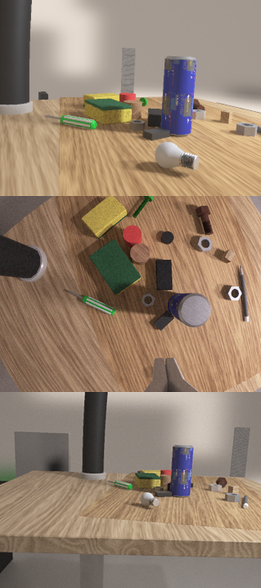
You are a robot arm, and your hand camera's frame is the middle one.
### Which is farther away in this picture, the can at [189, 308] or the cylinder at [140, 254]?
the cylinder

### How far off is the box at [163, 275] from whoever took this picture?
379 millimeters

### Estimate how far the box at [163, 275] lies from the block at [163, 320] in the physical scene.
96 millimeters

### Tell me the distance from the viewpoint to point [260, 231].
385 millimeters

### What's the distance to point [244, 345] from the camera position?
388 millimeters

### What is the distance between point [244, 345] and point [103, 353], measured point to point?
344 millimeters

### Guess how far the nut at [149, 304] is from the lens.
391 millimeters

### Quick one: depth of the block at [163, 320]?
391 millimeters

